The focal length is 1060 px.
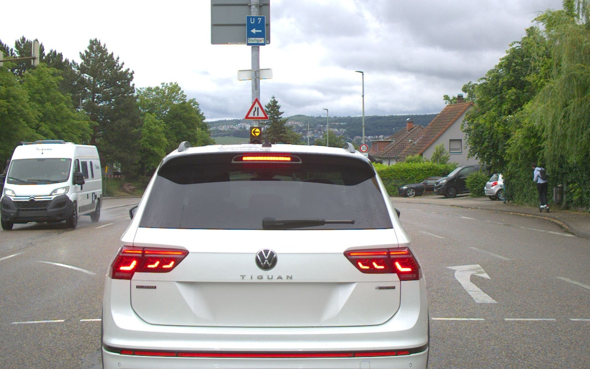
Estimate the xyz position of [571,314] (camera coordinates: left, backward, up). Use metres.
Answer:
(-2.95, -11.30, -1.38)

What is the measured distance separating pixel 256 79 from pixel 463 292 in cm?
2302

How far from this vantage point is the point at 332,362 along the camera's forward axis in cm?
512

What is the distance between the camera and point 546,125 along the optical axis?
34.6 metres

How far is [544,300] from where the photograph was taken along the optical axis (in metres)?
12.6

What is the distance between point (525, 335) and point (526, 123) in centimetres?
3369

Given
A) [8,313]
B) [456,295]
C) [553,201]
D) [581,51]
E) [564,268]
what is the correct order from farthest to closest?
[553,201] → [581,51] → [564,268] → [456,295] → [8,313]

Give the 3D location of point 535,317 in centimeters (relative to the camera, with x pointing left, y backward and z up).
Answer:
(-253, -1111, -139)

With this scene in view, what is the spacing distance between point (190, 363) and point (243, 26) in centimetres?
3091

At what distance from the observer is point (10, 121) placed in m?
64.2

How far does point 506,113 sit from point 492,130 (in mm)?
1055

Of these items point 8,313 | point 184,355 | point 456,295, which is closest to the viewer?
point 184,355

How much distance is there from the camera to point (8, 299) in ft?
41.9

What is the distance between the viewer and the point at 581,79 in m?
33.1

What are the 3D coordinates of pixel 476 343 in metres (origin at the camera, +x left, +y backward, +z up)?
(-1.63, -9.48, -1.42)

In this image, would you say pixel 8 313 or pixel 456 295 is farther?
pixel 456 295

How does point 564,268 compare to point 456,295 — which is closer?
point 456,295

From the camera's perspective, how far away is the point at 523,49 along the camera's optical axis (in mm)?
48271

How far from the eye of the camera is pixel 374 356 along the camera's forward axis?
5.23 metres

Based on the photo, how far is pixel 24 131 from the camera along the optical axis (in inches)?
2664

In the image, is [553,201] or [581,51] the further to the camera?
[553,201]

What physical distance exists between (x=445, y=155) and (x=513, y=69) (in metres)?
28.1

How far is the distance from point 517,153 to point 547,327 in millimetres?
34020
